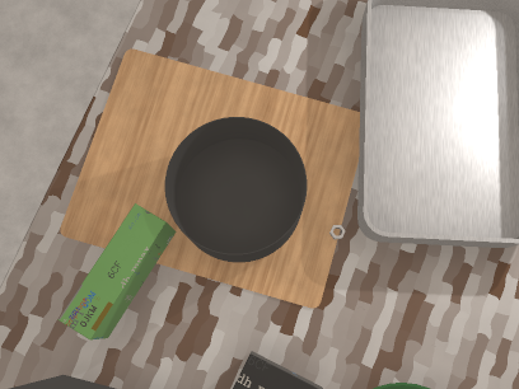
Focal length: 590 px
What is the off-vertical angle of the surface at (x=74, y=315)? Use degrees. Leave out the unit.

90

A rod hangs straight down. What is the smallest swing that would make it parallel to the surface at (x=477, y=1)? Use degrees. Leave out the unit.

0

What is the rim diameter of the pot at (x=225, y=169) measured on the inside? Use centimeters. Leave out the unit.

15.1

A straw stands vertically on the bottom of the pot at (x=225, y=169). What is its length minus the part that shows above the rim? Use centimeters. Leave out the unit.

7.5

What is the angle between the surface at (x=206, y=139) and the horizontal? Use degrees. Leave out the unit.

89

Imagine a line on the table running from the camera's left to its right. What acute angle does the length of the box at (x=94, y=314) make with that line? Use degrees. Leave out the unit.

59

